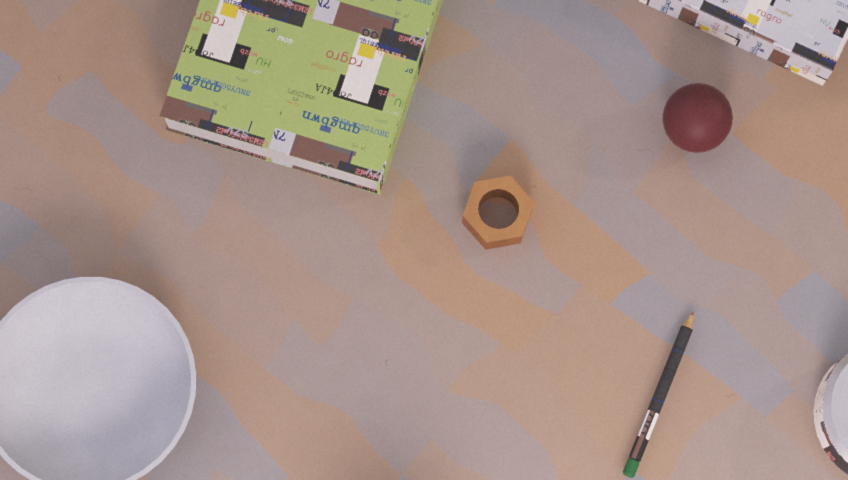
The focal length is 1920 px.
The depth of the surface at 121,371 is 45.6 inches.
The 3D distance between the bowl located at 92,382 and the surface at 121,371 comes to 0.7 inches.
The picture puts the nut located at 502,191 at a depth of 46.2 inches.
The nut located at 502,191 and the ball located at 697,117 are 5.0 inches apart.
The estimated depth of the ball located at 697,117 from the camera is 45.6 inches.
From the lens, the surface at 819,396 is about 45.1 inches away.
